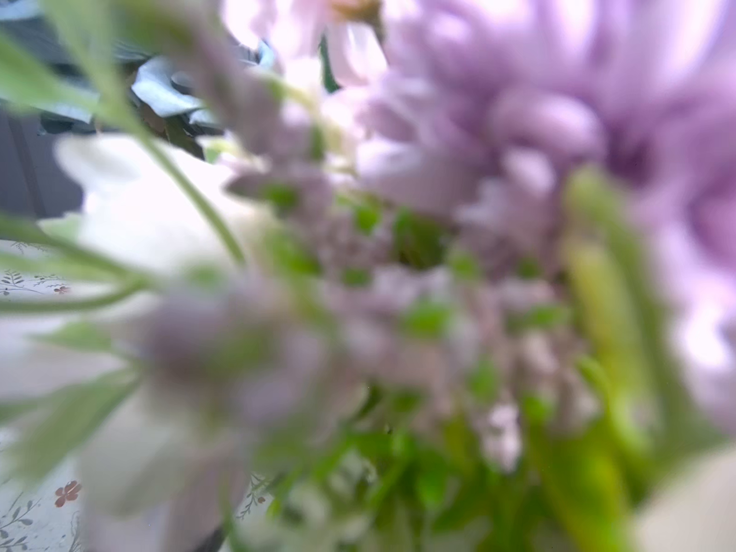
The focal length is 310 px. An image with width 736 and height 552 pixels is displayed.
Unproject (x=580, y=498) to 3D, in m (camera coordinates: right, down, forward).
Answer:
(0.038, 0.037, 0.052)

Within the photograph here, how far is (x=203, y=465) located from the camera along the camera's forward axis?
68 mm

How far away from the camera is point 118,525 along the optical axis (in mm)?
64

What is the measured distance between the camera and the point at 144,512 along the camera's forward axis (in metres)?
0.066

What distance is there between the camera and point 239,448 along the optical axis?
65mm

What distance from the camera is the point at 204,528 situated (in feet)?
0.247

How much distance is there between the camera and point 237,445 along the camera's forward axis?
2.54 inches

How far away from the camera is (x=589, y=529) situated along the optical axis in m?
0.051

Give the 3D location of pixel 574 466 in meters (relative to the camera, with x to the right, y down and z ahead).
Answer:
(0.037, 0.032, 0.053)

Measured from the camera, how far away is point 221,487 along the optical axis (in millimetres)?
72

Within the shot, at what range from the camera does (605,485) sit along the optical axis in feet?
0.169
